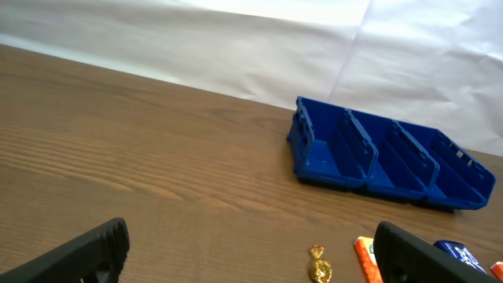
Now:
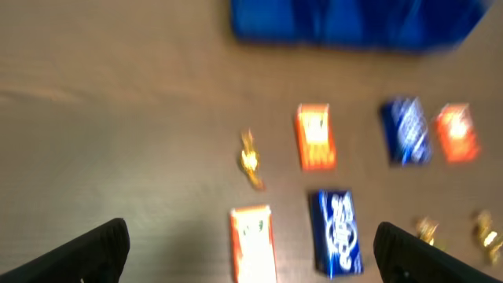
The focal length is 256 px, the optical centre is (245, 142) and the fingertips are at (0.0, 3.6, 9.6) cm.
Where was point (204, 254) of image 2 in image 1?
out of view
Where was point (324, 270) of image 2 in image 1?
out of view
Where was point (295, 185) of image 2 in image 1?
out of view
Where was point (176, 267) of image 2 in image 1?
out of view
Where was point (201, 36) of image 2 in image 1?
[271, 173]
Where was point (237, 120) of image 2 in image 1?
[303, 236]
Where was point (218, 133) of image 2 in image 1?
[288, 243]
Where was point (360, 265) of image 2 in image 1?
out of view
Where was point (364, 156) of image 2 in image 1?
out of view
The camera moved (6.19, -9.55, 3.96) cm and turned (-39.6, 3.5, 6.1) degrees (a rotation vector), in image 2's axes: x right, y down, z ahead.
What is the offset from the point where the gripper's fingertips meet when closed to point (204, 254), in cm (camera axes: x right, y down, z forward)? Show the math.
Match in image 1: out of view, so can't triangulate
Depth ≈ 22.8 cm
Right of the camera = (x − centre x) × depth ÷ focal length = (204 − 245) × 22.8 ÷ 256 = -3.7 cm
Down from the camera = (y − centre y) × depth ÷ focal length = (254 − 142) × 22.8 ÷ 256 = 10.0 cm
From the fingertips = (right, down, depth) − fingertips = (-3.7, 10.0, 22.8) − (0.0, 3.6, 9.6) = (-3.7, 6.4, 13.2) cm
Is that point where the fingertips would close? no
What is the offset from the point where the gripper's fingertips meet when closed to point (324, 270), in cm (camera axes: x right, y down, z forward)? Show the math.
Match in image 1: out of view, so can't triangulate
Depth ≈ 23.9 cm
Right of the camera ≈ 7.5 cm
Down from the camera ≈ 12.1 cm
From the fingertips = (right, down, depth) − fingertips = (7.5, 12.1, 23.9) − (0.0, 3.6, 9.6) = (7.5, 8.5, 14.3) cm
Is that point where the fingertips would close? no
